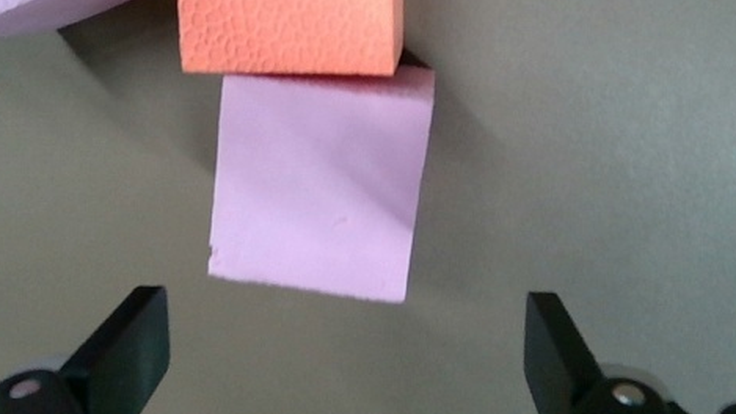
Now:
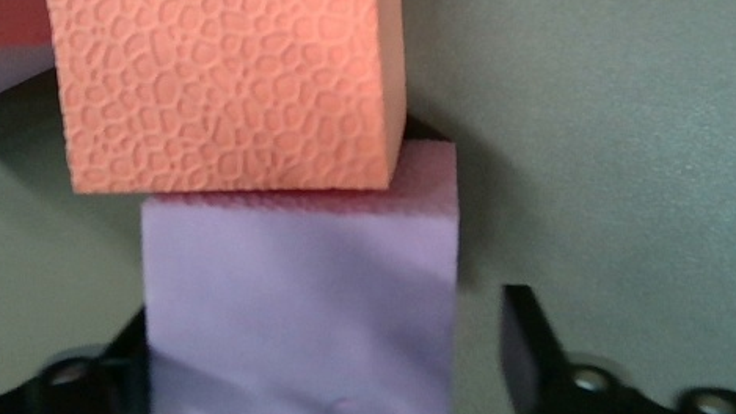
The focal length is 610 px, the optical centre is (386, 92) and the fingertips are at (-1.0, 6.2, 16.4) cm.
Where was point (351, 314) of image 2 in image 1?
[356, 159]
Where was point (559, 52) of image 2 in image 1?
[517, 3]
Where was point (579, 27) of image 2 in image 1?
out of view
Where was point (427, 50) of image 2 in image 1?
out of view
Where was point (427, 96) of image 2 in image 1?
[417, 33]
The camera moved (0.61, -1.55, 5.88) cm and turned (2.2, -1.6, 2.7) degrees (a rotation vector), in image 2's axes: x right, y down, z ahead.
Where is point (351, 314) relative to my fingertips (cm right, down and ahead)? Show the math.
Same point in image 1: (356, 159)
Lens distortion: small
With the camera's turn undone = (356, 159) rotated by (-2.2, 1.6, -2.7) degrees = (377, 184)
Shift in y = 184 - 314 = -130 px
Pixels from centre = 184 - 92 = 92 px
Depth = (focal length * move down - pixels from centre * move ahead) / shift = (610 * (-1.55) - 92 * 5.88) / (-130) = (-945.5 - 540.96) / (-130) = -1486.46 / (-130) = 11.4 cm
Right of the camera = (x - centre x) * depth / focal length = (351 - 386) * 11.4 / 610 = -0.7 cm
Down from the camera = (y - centre y) * depth / focal length = (314 - 92) * 11.4 / 610 = 4.1 cm
Offset = (right, down, depth) - fingertips = (-0.7, 4.1, 11.4) - (-1.0, 6.2, 16.4) = (0.3, -2.1, -5.0) cm
Between the fingers? no
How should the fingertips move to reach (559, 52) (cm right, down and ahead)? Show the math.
Same point in image 1: (517, 3)
Lens distortion: small
With the camera's turn undone = (517, 3) rotated by (-2.2, 1.6, -2.7) degrees = (530, 20)
Shift in y = 20 - 52 = -32 px
Pixels from centre = 20 - 92 = -72 px
Depth = (focal length * move down - pixels from centre * move ahead) / shift = (610 * (-1.55) - (-72) * 5.88) / (-32) = (-945.5 - (-423.36)) / (-32) = -522.14 / (-32) = 16.3 cm
Right of the camera = (x - centre x) * depth / focal length = (559 - 386) * 16.3 / 610 = 4.6 cm
Down from the camera = (y - centre y) * depth / focal length = (52 - 92) * 16.3 / 610 = -1.1 cm
Offset = (right, down, depth) - fingertips = (4.6, -1.1, 16.3) - (-1.0, 6.2, 16.4) = (5.6, -7.3, -0.1) cm
Between the fingers? no
